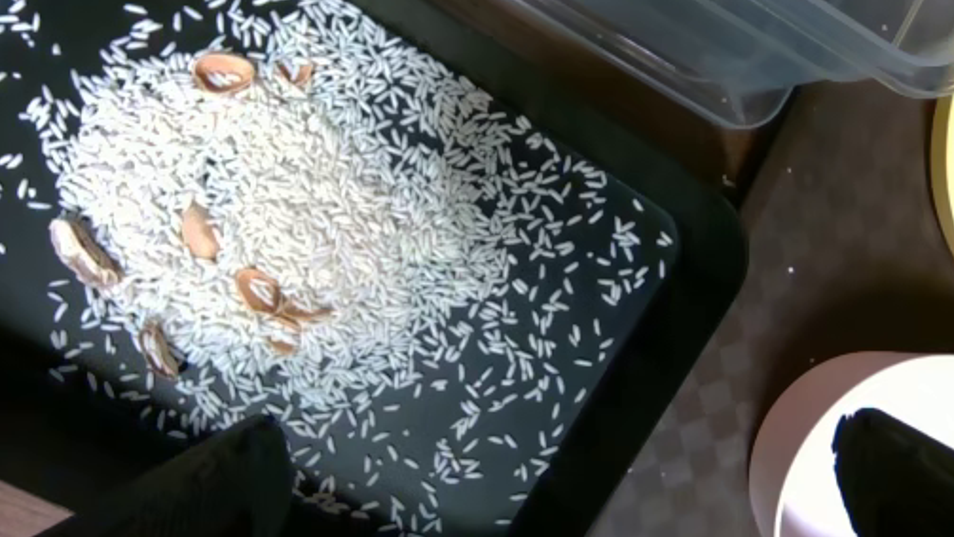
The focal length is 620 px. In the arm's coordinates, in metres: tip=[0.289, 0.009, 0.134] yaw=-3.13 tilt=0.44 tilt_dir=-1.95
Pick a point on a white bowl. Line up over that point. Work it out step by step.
White bowl: at (953, 395)
Going straight down, the gripper lands at: (489, 296)
Error right in the picture ≈ 0.168 m
Error up in the picture ≈ -0.033 m
Picture right, in the arm's axes = (cos(yaw), sin(yaw)) = (cos(-3.13), sin(-3.13)) = (-1.000, -0.012)
Picture up, in the arm's axes = (-sin(yaw), cos(yaw)) = (0.012, -1.000)
Move = error right × picture right + error up × picture up = 0.168 × (-1.000, -0.012) + (-0.033) × (0.012, -1.000) = (-0.168, 0.031) m
Target = tip + move = (0.289, 0.009) + (-0.168, 0.031) = (0.121, 0.040) m
Distance to move = √((-0.168)² + 0.031²) = 0.171 m
Already lined up (within 0.02 m)? 0.171 ≥ 0.02, so no
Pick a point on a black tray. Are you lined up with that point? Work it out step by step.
Black tray: at (619, 416)
Going straight down, the gripper lands at: (489, 296)
Error right in the picture ≈ 0.048 m
Error up in the picture ≈ -0.046 m
Picture right, in the arm's axes = (cos(yaw), sin(yaw)) = (cos(-3.13), sin(-3.13)) = (-1.000, -0.012)
Picture up, in the arm's axes = (-sin(yaw), cos(yaw)) = (0.012, -1.000)
Move = error right × picture right + error up × picture up = 0.048 × (-1.000, -0.012) + (-0.046) × (0.012, -1.000) = (-0.049, 0.045) m
Target = tip + move = (0.289, 0.009) + (-0.049, 0.045) = (0.240, 0.054) m
Distance to move = √((-0.049)² + 0.045²) = 0.067 m
Lined up (within 0.02 m)? 0.067 ≥ 0.02, so no
